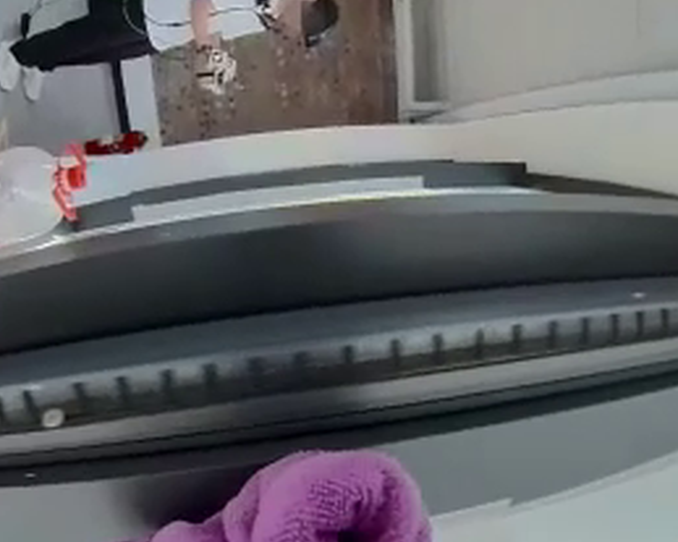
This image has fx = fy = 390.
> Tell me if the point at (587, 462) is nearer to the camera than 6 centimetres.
No.
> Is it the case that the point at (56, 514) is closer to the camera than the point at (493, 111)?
Yes.
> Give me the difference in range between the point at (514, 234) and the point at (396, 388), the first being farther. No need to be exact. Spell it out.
Three centimetres.
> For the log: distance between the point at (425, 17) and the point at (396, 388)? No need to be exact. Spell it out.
Three hundred seventy-one centimetres.
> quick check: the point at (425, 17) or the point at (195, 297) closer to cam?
The point at (195, 297).
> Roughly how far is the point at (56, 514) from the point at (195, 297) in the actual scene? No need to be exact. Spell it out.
Nine centimetres.
